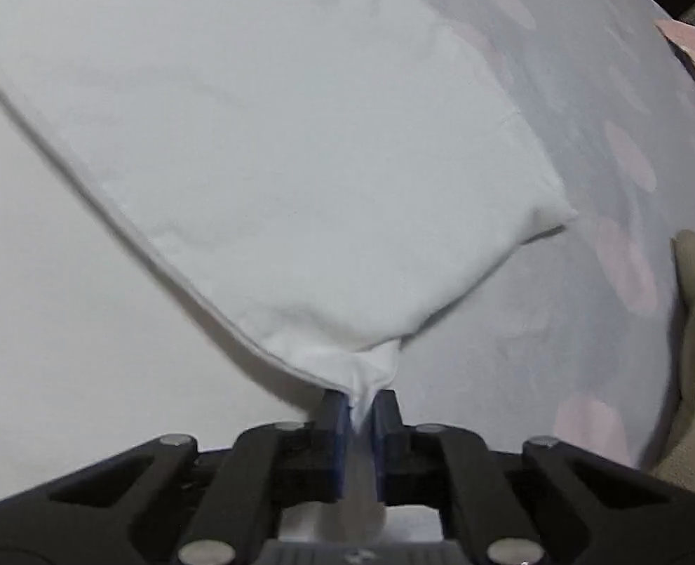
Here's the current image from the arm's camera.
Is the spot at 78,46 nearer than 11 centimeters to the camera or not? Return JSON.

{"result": false}

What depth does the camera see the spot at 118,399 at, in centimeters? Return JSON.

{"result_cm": 13.4}

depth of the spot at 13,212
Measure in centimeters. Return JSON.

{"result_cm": 13.7}

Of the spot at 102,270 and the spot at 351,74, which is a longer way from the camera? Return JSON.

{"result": "spot at 351,74"}

